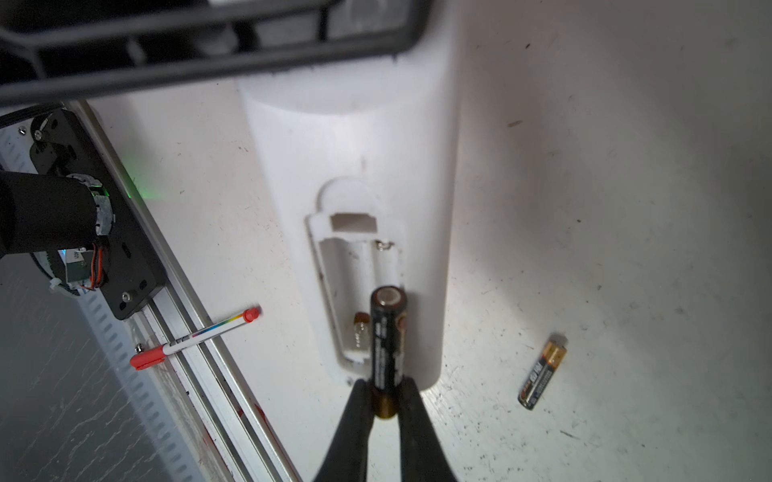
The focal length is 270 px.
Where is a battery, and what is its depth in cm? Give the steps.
Location: (553, 354)
Edge pixels: (523, 405), (559, 344)
Size in pixels = √((559 - 523)² + (405 - 344)²) = 71 px
Actual size ≈ 4.4 cm
Depth = focal length · actual size / size in pixels = 270 · 4.4 / 71 = 16.7 cm
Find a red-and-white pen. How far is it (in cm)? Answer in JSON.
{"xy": [146, 358], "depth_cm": 25.2}
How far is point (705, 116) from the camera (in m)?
0.145
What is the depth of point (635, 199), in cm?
15.6
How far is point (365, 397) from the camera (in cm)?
8.2
